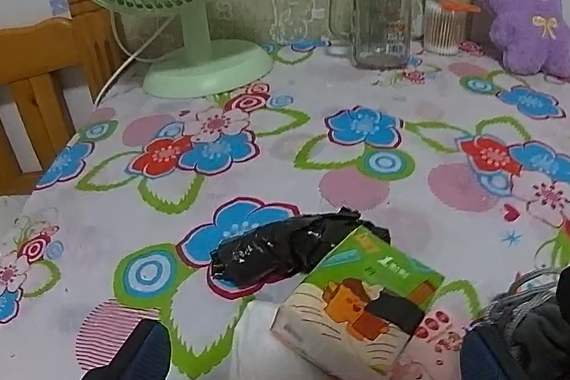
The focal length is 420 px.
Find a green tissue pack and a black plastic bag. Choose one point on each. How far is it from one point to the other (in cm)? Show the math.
Green tissue pack: at (364, 315), depth ≈ 17.2 cm
Black plastic bag: at (289, 250), depth ≈ 22.9 cm
Offset across the image ≈ 4.1 cm
Depth offset = 22.9 - 17.2 = 5.7 cm
Straight-line distance = √(offset across the image² + depth offset²) = √(4.1² + 5.7²) = 7.0 cm
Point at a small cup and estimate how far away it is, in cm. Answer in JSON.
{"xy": [446, 24], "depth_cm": 52.9}
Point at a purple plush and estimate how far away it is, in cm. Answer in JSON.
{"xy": [528, 11], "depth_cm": 47.4}
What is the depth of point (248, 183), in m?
0.33
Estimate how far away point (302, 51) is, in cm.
57.2
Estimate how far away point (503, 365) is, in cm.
9.0
